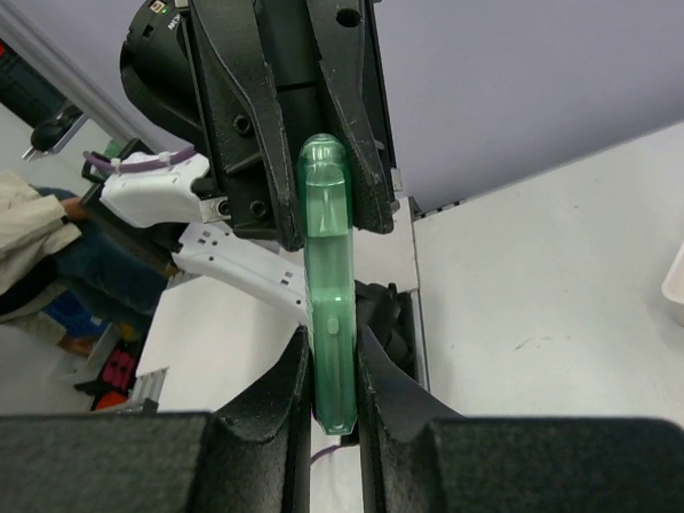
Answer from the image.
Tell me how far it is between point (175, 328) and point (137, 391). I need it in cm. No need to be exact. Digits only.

14

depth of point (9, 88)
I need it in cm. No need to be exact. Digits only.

225

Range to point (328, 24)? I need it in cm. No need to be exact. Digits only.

14

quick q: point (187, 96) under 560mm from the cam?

Yes.

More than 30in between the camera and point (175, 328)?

Yes.

